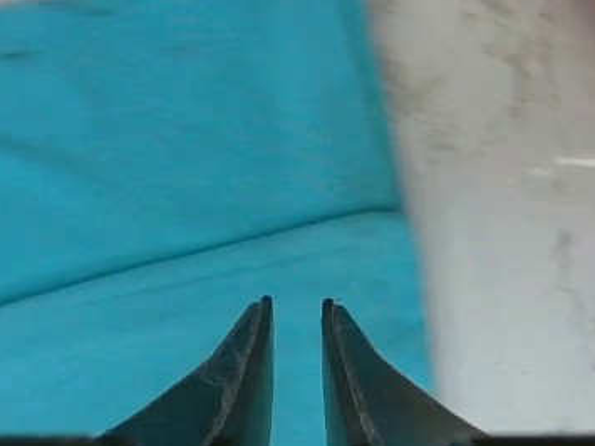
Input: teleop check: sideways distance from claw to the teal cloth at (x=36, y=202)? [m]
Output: Just about 0.085 metres left.
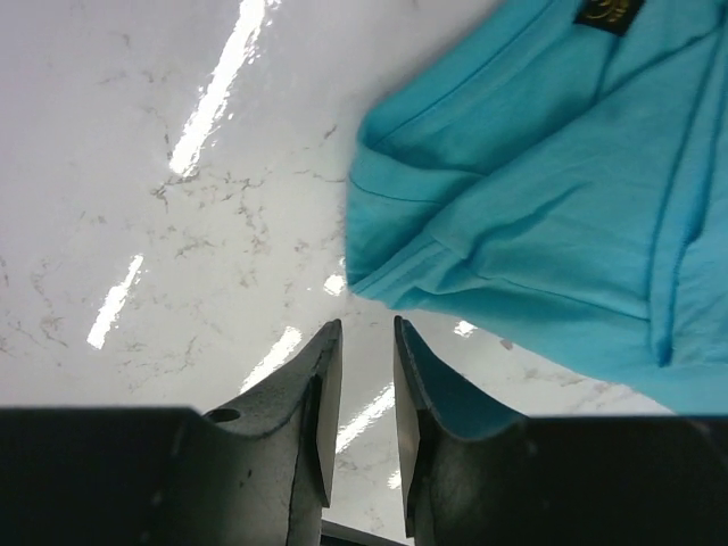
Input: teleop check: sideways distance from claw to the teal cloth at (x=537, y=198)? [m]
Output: Just about 0.071 metres right.
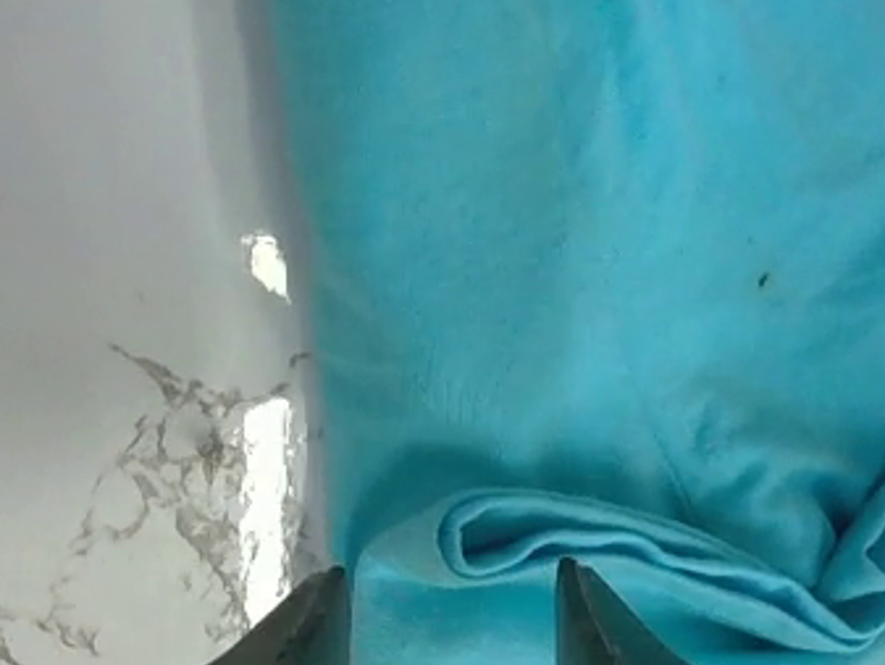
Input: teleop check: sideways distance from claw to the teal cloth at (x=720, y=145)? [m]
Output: Just about 0.049 metres right.
